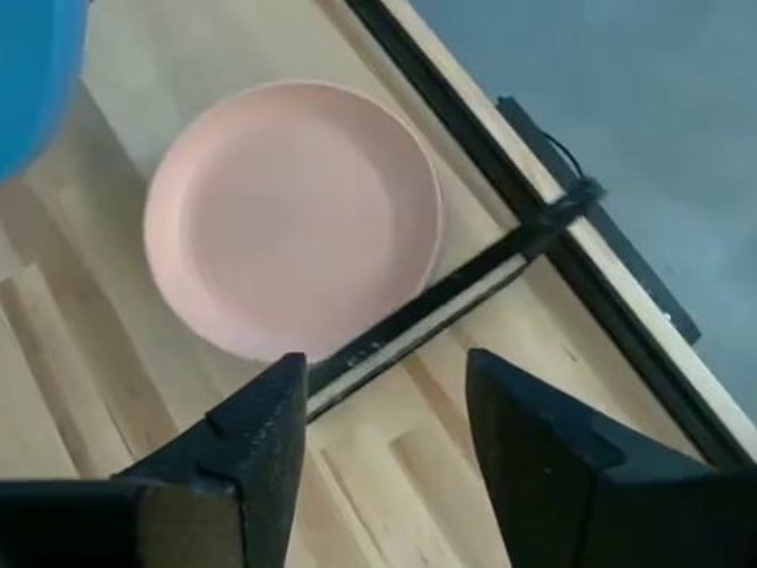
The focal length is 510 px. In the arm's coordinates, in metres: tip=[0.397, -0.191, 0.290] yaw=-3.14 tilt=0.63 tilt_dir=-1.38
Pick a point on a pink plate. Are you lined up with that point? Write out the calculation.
Pink plate: at (292, 213)
Where the gripper would land if lowered straight down: (404, 408)
Offset right in the image ~ -0.073 m
Offset up in the image ~ 0.130 m
Image right, in the arm's axes = (cos(yaw), sin(yaw)) = (cos(-3.14), sin(-3.14)) = (-1.000, -0.002)
Image up, in the arm's axes = (-sin(yaw), cos(yaw)) = (0.002, -1.000)
Move = offset right * image right + offset up * image up = -0.073 * (-1.000, -0.002) + 0.130 * (0.002, -1.000) = (0.073, -0.130) m
Goal = tip + move = (0.397, -0.191) + (0.073, -0.130) = (0.470, -0.321) m
Distance to move = sqrt(0.073**2 + (-0.130)**2) = 0.149 m
Lined up (within 0.02 m)? 0.149 >= 0.02, so no
